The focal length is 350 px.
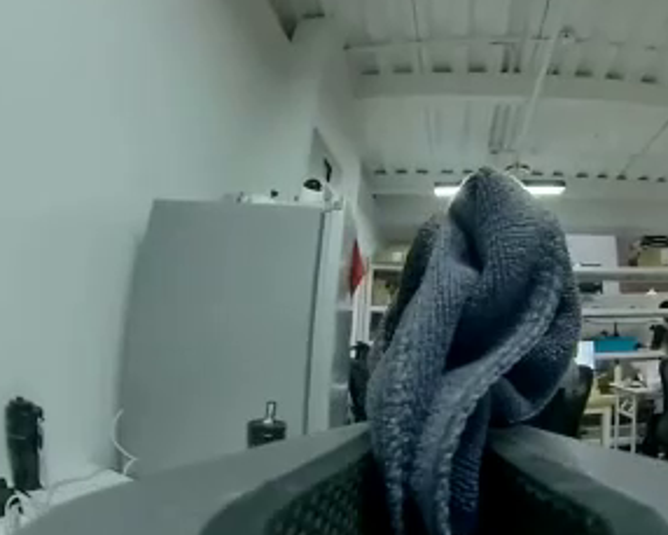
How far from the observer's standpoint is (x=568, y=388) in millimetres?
1382

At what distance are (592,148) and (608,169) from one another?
1.666ft

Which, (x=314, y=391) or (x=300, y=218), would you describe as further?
(x=300, y=218)

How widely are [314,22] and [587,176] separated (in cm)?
305.4

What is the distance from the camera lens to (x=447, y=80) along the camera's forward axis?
2.066 metres

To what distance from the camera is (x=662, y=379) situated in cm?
166.5

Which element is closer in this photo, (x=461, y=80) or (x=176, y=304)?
(x=176, y=304)

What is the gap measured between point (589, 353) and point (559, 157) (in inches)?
74.21

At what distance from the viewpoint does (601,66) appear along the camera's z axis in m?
1.641

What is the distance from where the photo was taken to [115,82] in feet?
2.935

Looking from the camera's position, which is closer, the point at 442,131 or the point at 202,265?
the point at 202,265

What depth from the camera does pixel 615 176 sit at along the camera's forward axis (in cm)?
285.1

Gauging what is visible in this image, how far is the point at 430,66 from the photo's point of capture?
2082 millimetres

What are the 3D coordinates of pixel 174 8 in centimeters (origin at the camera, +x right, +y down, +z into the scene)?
(-58.2, -84.7, 102.2)

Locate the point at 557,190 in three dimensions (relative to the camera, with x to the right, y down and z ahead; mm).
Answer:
(1863, -661, 2543)

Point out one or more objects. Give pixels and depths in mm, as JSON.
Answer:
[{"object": "cloth", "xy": [470, 349], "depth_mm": 83}]

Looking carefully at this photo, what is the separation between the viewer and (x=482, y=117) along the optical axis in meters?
2.498

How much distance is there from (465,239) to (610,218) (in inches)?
165.56
